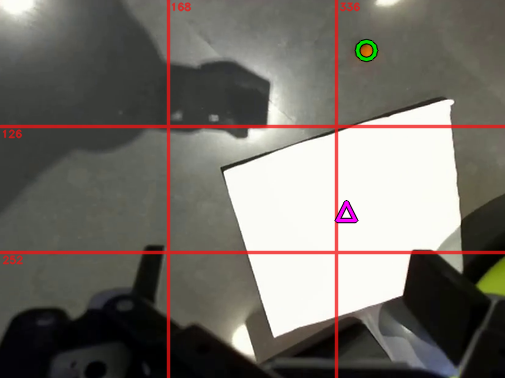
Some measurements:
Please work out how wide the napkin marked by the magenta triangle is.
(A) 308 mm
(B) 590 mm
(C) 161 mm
(C)
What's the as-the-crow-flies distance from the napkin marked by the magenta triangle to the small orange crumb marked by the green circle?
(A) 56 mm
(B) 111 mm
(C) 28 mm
(B)
